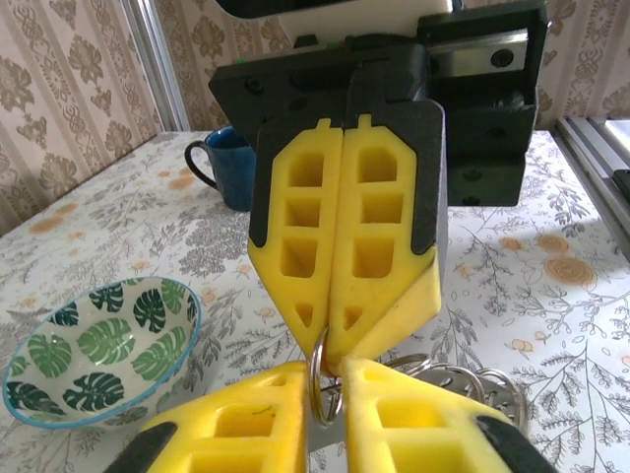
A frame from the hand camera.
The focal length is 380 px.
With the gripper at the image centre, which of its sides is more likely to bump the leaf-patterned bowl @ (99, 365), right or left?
left
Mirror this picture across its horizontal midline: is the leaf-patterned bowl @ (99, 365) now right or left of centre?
left
